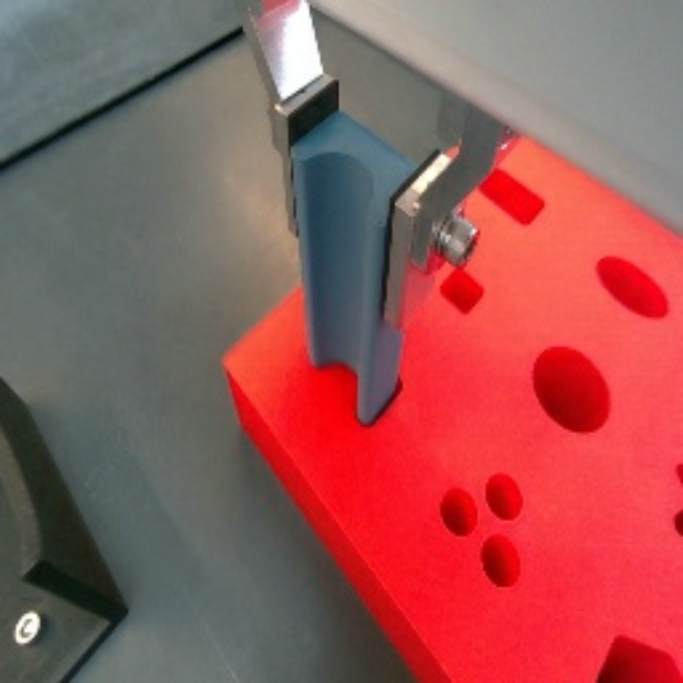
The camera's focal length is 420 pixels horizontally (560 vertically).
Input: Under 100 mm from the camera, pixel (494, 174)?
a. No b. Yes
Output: a.
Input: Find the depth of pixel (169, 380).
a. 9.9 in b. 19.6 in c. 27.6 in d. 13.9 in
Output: a.
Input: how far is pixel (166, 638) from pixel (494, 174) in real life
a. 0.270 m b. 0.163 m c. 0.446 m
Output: a.
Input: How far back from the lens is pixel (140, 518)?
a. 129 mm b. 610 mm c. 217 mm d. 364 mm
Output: c.
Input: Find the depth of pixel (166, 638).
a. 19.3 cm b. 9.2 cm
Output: a.
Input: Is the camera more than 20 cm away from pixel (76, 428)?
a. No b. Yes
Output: b.
